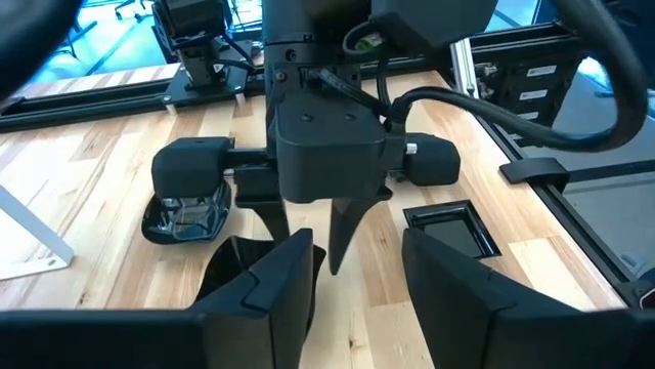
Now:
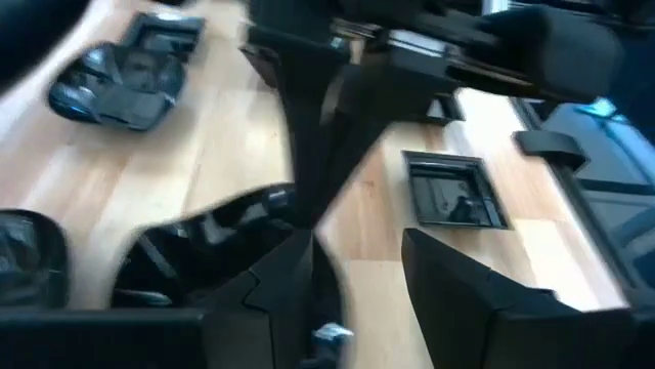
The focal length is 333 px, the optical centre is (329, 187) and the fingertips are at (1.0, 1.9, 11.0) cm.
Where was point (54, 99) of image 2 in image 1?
[147, 232]
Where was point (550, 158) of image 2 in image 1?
[534, 182]
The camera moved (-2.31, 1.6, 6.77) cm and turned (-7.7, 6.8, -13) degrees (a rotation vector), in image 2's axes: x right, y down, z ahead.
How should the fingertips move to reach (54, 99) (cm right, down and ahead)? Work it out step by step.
In image 1: (147, 232)
Lens distortion: small
With the camera's turn undone = (147, 232) rotated by (7.7, -6.8, 13) degrees = (91, 139)
Disparity in y = 139 - 99 = 40 px
Pixels from centre = 139 - 187 = -48 px
Depth = (focal length * move down - pixels from centre * move ahead) / disparity = (333 * 1.6 - (-48) * 6.77) / 40 = (532.8 - (-324.96)) / 40 = 857.76 / 40 = 21.4 cm
Right of the camera: about -18.0 cm
Down from the camera: about -5.7 cm
From the fingertips = (right, down, depth) - fingertips = (-18.0, -5.7, 21.4) - (1.0, 1.9, 11.0) = (-19.0, -7.6, 10.4) cm
If I closed now, would that point be between the fingertips? no
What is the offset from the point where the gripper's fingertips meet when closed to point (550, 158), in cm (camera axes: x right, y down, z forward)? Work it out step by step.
In image 1: (534, 182)
Lens distortion: small
With the camera's turn undone = (534, 182) rotated by (7.7, -6.8, 13) degrees = (485, 178)
Disparity in x = 485 - 550 = -65 px
Pixels from centre = 485 - 329 = 156 px
Depth = (focal length * move right - pixels from centre * move ahead) / disparity = (333 * (-2.31) - 156 * 6.77) / (-65) = (-769.23 - 1056.12) / (-65) = -1825.35 / (-65) = 28.1 cm
Right of the camera: about 18.8 cm
Down from the camera: about -2.5 cm
From the fingertips = (right, down, depth) - fingertips = (18.8, -2.5, 28.1) - (1.0, 1.9, 11.0) = (17.8, -4.4, 17.1) cm
If I closed now, would that point be between the fingertips? no
